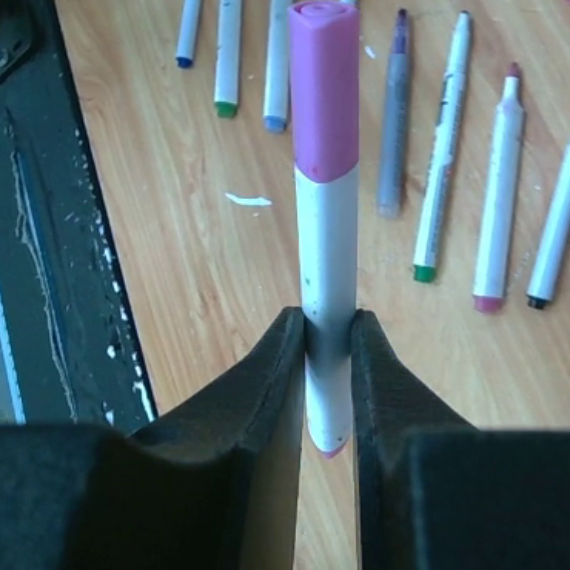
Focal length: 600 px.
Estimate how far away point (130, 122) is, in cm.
39.9
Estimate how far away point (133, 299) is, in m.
0.383
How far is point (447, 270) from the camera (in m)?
0.283
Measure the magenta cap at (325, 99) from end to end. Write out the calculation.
Physical size ≈ 3.2 cm
Opposite edges: (323, 0), (328, 180)
Apparent size = sqrt((328 - 323)^2 + (180 - 0)^2) = 180 px
